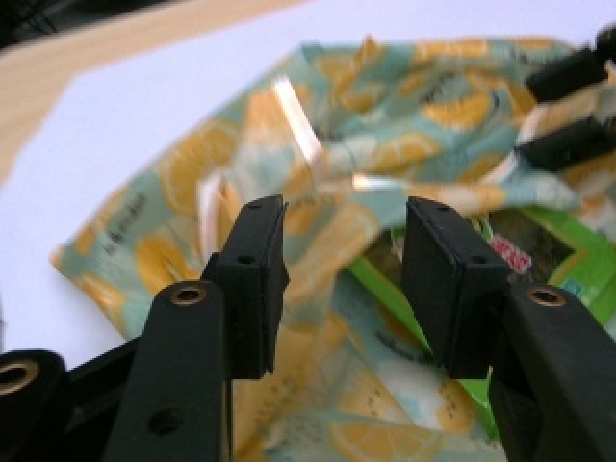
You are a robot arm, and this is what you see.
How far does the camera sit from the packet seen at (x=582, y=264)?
193 mm

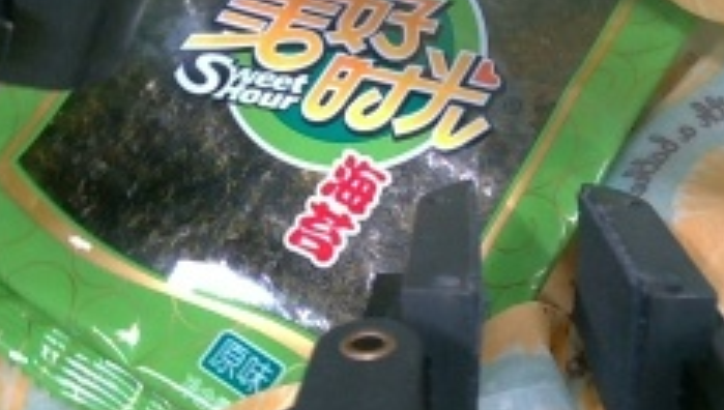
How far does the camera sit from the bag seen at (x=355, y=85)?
127 mm

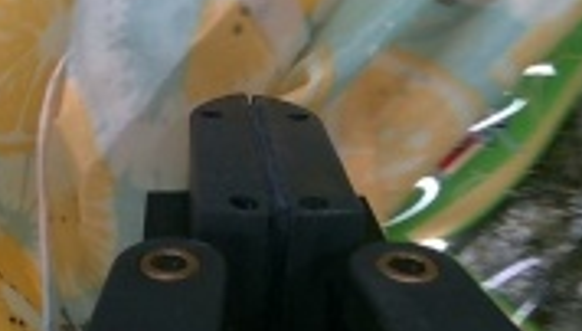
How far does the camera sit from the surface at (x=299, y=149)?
92 mm

